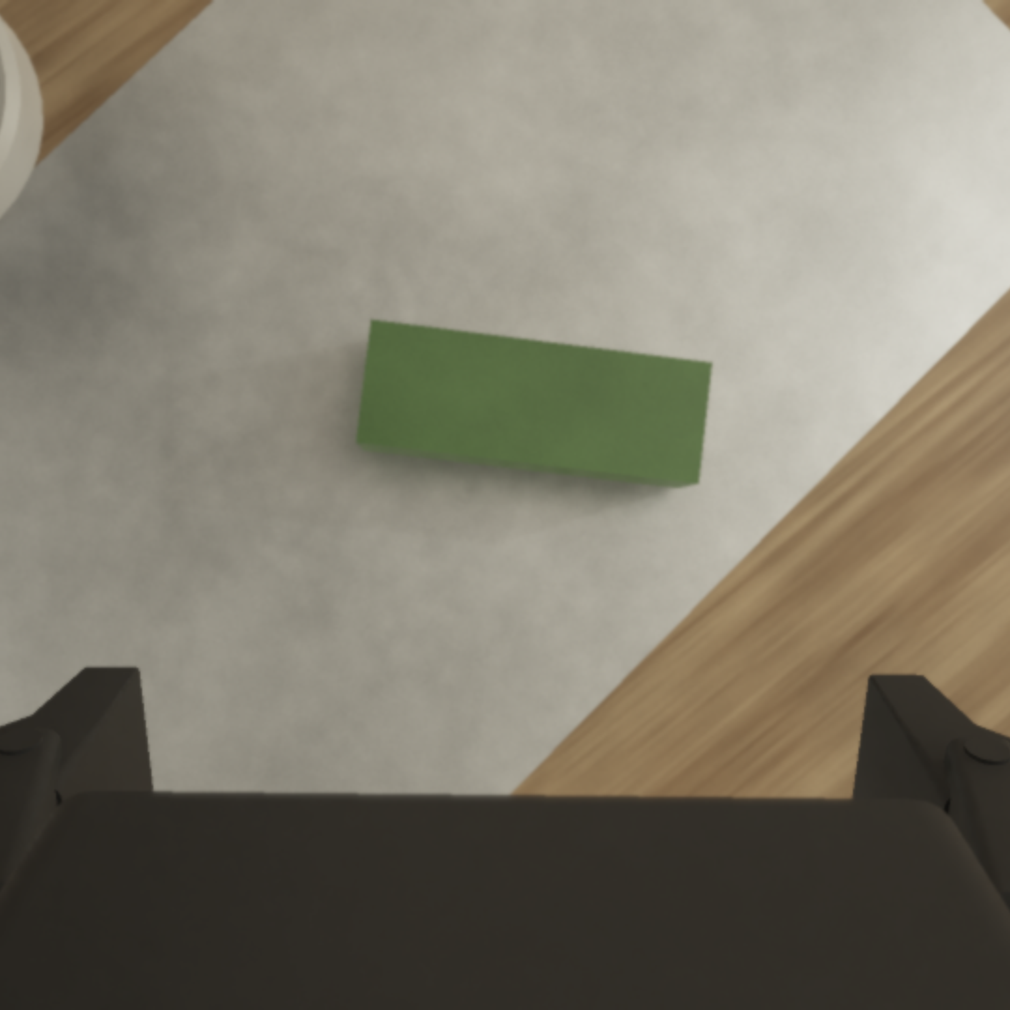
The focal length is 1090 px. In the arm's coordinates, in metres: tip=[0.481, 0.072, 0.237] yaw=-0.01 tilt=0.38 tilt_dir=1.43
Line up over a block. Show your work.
Block: pixel (533, 404)
Where the gripper would land: (470, 626)
Error right in the image ~ 0.016 m
Error up in the image ~ 0.065 m
Image right, in the arm's axes = (cos(yaw), sin(yaw)) = (cos(-0.01), sin(-0.01)) = (1.000, -0.010)
Image up, in the arm's axes = (-sin(yaw), cos(yaw)) = (0.010, 1.000)
Move = error right * image right + error up * image up = 0.016 * (1.000, -0.010) + 0.065 * (0.010, 1.000) = (0.017, 0.065) m
Target = tip + move = (0.481, 0.072) + (0.017, 0.065) = (0.498, 0.137) m
Distance to move = sqrt(0.017**2 + 0.065**2) = 0.067 m
Lined up already (within 0.02 m)? 0.067 >= 0.02, so no
